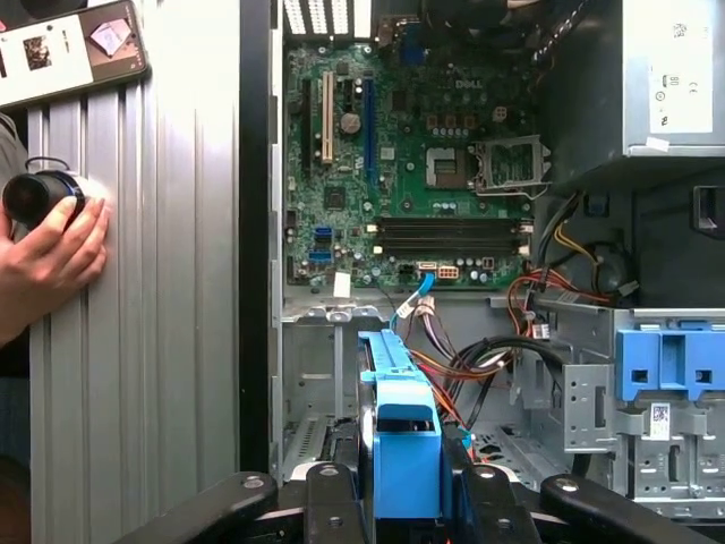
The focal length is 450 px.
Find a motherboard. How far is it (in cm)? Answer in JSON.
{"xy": [416, 153], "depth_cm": 44.3}
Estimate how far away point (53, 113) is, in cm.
45.9
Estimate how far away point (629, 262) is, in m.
0.45
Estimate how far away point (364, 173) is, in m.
0.44
